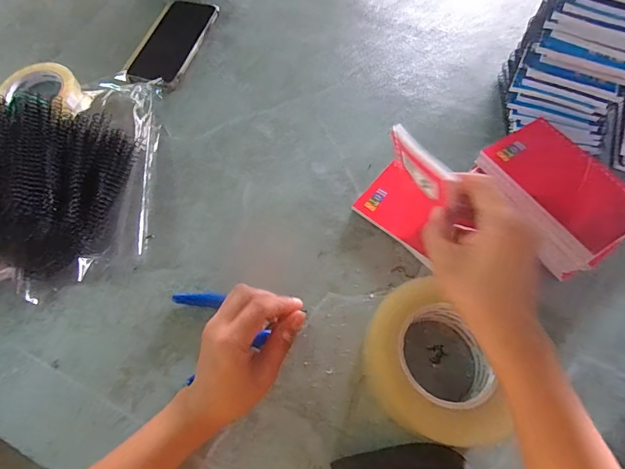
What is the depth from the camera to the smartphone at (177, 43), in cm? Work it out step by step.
Opposite edges: (199, 3), (146, 81)
True size across the view ~ 13.8 cm
Size in the image = sqrt((199 - 146)**2 + (81 - 3)**2) = 94 px
Focal length ~ 400 px
Distance from the camera = focal length * true size / size in the image = 400 * 13.8 / 94 = 58.7 cm
